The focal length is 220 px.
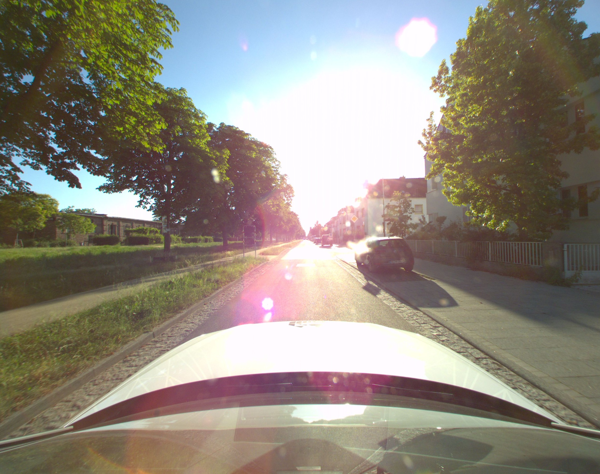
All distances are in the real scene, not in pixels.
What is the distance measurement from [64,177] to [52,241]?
1638 inches

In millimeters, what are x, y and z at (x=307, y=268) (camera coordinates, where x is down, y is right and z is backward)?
(1522, 174, -10679)

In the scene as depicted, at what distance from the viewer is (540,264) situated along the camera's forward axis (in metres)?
6.56

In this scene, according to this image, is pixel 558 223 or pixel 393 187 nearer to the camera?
pixel 558 223

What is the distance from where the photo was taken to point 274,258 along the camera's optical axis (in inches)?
658

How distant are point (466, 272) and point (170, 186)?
15.5m

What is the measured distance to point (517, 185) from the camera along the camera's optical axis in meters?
6.49

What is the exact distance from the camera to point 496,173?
279 inches

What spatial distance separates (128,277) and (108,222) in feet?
196

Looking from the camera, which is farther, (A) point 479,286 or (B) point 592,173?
(B) point 592,173

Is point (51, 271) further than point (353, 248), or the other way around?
point (353, 248)

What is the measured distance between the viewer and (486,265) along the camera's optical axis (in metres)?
8.57

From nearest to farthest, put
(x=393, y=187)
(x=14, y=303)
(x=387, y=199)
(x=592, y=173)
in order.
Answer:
(x=14, y=303) → (x=592, y=173) → (x=387, y=199) → (x=393, y=187)

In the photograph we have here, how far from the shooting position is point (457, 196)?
856 cm

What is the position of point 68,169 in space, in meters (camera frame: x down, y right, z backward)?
(-2.13, -7.69, -7.34)

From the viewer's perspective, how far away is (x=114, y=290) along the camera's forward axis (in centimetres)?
579

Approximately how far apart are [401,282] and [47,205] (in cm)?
5495

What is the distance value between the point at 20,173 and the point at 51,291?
5.62 m

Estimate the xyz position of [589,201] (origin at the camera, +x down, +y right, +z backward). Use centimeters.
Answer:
(-103, 886, -696)

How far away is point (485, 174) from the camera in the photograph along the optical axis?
7.05m

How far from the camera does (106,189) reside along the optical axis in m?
12.6

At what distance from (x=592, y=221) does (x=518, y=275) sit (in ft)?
11.0

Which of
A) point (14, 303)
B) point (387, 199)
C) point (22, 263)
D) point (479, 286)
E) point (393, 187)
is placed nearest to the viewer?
point (14, 303)
